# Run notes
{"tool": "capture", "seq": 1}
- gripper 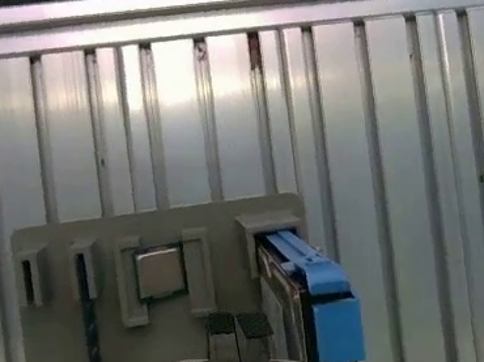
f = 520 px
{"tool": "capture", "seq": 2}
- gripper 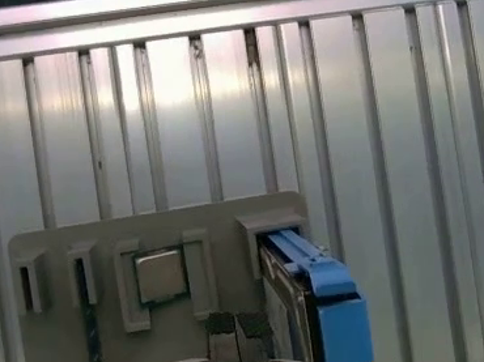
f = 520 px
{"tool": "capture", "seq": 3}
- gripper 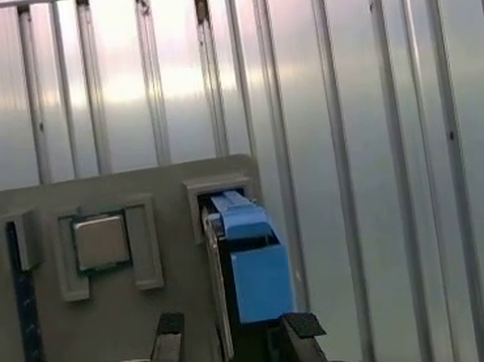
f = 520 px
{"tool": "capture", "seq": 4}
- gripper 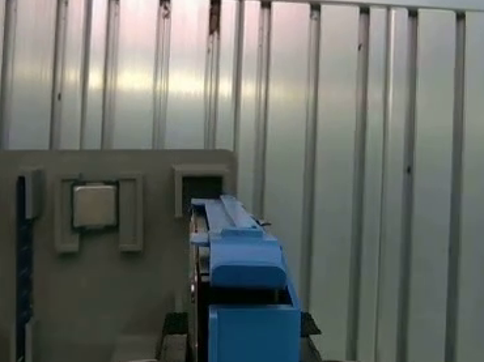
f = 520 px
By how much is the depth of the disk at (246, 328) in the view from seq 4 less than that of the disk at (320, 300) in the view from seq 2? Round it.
10 centimetres.
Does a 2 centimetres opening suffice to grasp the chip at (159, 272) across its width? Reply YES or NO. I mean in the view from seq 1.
NO.
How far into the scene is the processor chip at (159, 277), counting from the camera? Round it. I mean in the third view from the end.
Roughly 35 centimetres.
